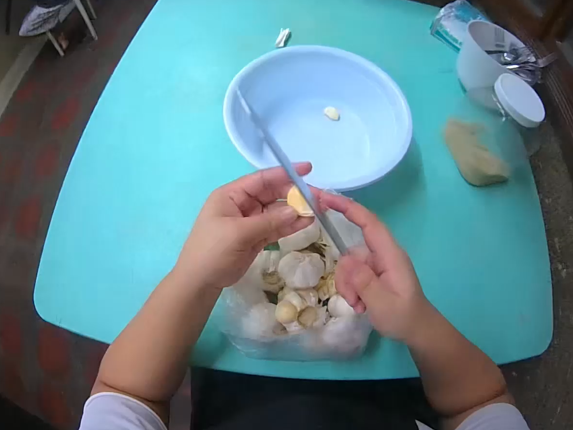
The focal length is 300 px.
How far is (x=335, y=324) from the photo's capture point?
29.4cm

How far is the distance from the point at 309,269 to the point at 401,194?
7.61 inches

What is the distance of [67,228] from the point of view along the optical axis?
37.1 cm

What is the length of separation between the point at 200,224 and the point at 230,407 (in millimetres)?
313

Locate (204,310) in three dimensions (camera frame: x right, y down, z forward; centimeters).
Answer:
(-7.9, 9.3, 27.2)

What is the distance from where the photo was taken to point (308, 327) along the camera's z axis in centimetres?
30.1

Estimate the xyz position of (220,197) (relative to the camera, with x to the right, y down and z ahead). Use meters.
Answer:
(-0.057, -0.015, 0.252)

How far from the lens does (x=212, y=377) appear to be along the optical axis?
1.323 ft

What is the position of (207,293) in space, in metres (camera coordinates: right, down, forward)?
(-0.071, 0.072, 0.258)

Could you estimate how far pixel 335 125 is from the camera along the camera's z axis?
47.0 centimetres

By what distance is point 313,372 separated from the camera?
1.096 feet

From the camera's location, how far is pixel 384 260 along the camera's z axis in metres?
0.230

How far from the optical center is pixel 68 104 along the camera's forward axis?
52.37 inches

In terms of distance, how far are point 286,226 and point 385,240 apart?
8.5 centimetres

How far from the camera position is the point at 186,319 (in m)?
0.256
